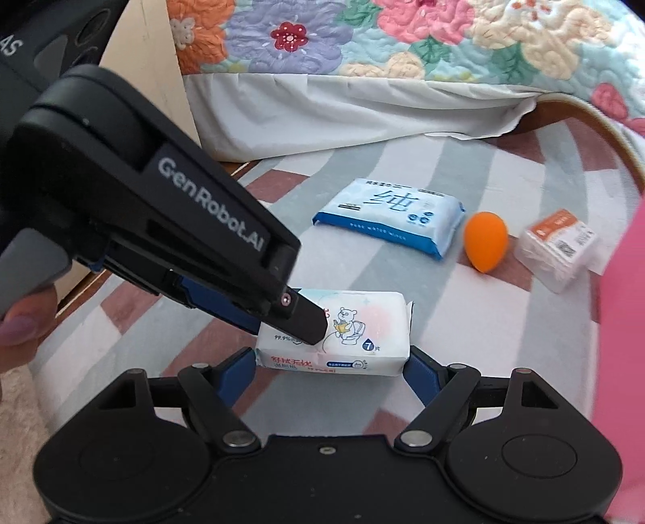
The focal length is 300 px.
Need to know the nearer one: the spot at column 242, row 205 or the spot at column 469, row 455. the spot at column 469, row 455
Which object, the spot at column 397, row 162 or the spot at column 190, row 263, has more distance to the camera? the spot at column 397, row 162
Give the depth of the spot at column 182, row 267 relative to the camera. approx. 7.7 cm
Looking at this photo, what's the depth of the spot at column 537, row 160? approx. 28.4 cm
If I'm looking through this camera, how far away is the spot at column 421, row 239? approx. 23.1 cm
Distance from the spot at column 190, row 263 to the spot at column 182, row 267? approx. 0.3 cm
